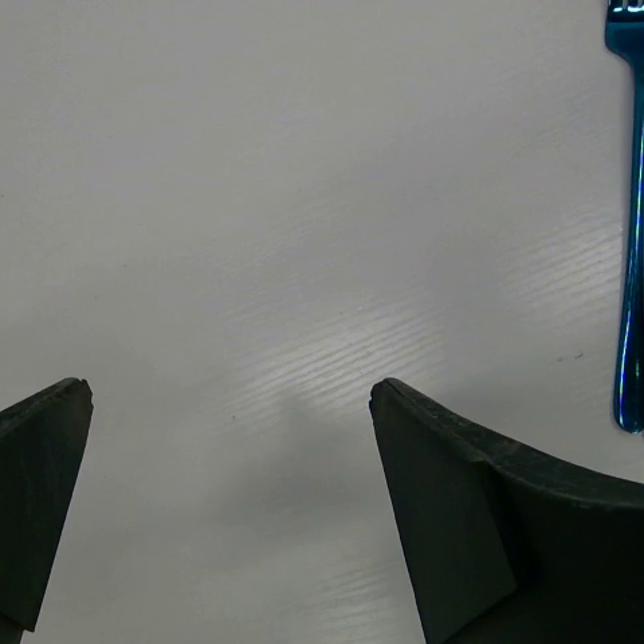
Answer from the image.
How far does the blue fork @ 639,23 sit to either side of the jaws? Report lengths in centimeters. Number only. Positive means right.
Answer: 17.2
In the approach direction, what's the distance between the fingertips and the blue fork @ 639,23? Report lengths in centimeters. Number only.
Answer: 15.7
